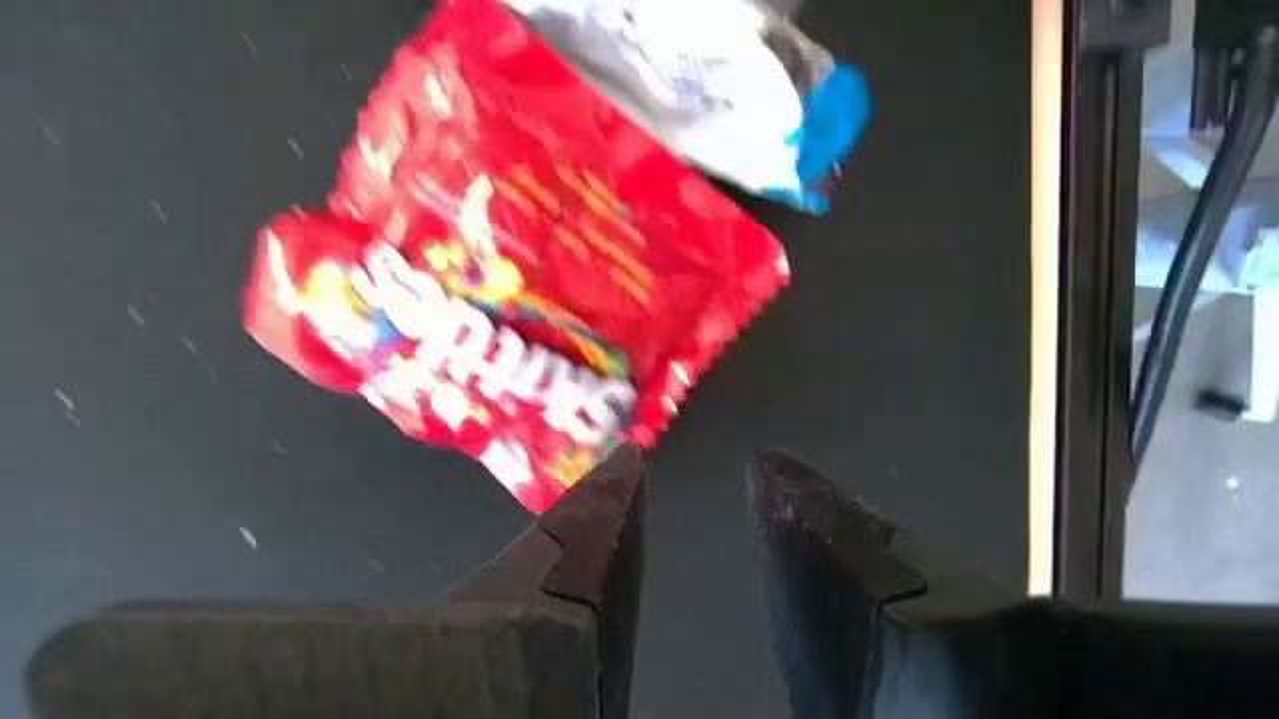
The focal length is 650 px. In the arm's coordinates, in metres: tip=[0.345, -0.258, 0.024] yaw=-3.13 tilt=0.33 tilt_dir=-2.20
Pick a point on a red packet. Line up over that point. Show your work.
Red packet: pixel (516, 316)
Where the gripper would land: (664, 443)
Gap right in the picture ≈ -0.031 m
Gap up in the picture ≈ 0.027 m
Picture right, in the arm's axes = (cos(yaw), sin(yaw)) = (cos(-3.13), sin(-3.13)) = (-1.000, -0.012)
Picture up, in the arm's axes = (-sin(yaw), cos(yaw)) = (0.012, -1.000)
Move = gap right × picture right + gap up × picture up = -0.031 × (-1.000, -0.012) + 0.027 × (0.012, -1.000) = (0.031, -0.027) m
Target = tip + move = (0.345, -0.258) + (0.031, -0.027) = (0.376, -0.285) m
Distance to move = √(0.031² + (-0.027)²) = 0.041 m
Lined up to begin with (within 0.02 m)? 0.041 ≥ 0.02, so no
